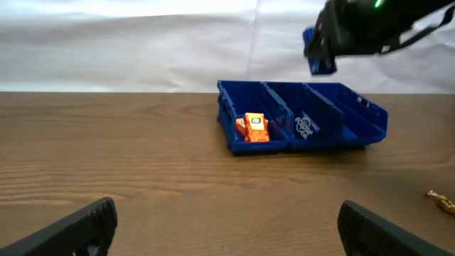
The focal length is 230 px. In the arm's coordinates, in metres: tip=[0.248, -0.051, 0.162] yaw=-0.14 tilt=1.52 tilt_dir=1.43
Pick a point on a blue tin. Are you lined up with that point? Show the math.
Blue tin: pixel (323, 66)
Where the gripper would land if lowered straight down: below the image
Gap right in the image ≈ 0.128 m
Gap up in the image ≈ 0.281 m
Image right, in the arm's axes = (cos(yaw), sin(yaw)) = (cos(-0.14), sin(-0.14)) = (0.990, -0.140)
Image up, in the arm's axes = (-sin(yaw), cos(yaw)) = (0.140, 0.990)
Move = gap right * image right + gap up * image up = 0.128 * (0.990, -0.140) + 0.281 * (0.140, 0.990) = (0.166, 0.260) m
Goal = tip + move = (0.248, -0.051) + (0.166, 0.260) = (0.414, 0.209) m
Length of the move = sqrt(0.166^2 + 0.260^2) = 0.308 m
Lined up (within 0.02 m)? 0.308 >= 0.02, so no
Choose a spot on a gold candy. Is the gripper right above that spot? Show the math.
Gold candy: pixel (442, 203)
Where the gripper would land if lowered straight down: below the image
Gap right in the image ≈ 0.329 m
Gap up in the image ≈ 0.194 m
Image right, in the arm's axes = (cos(yaw), sin(yaw)) = (cos(-0.14), sin(-0.14)) = (0.990, -0.140)
Image up, in the arm's axes = (-sin(yaw), cos(yaw)) = (0.140, 0.990)
Move = gap right * image right + gap up * image up = 0.329 * (0.990, -0.140) + 0.194 * (0.140, 0.990) = (0.353, 0.146) m
Goal = tip + move = (0.248, -0.051) + (0.353, 0.146) = (0.601, 0.095) m
Length of the move = sqrt(0.353^2 + 0.146^2) = 0.382 m
Lined up (within 0.02 m)? 0.382 >= 0.02, so no
